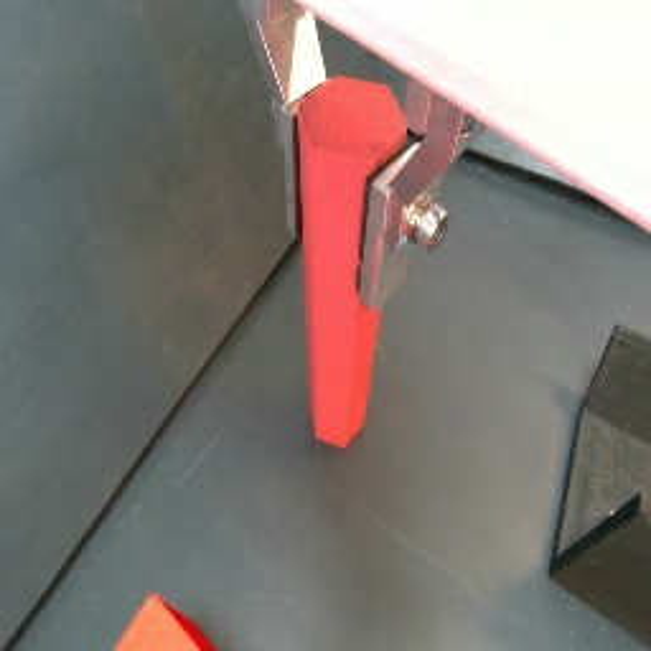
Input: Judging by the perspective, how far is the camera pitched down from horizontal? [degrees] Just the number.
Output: 52
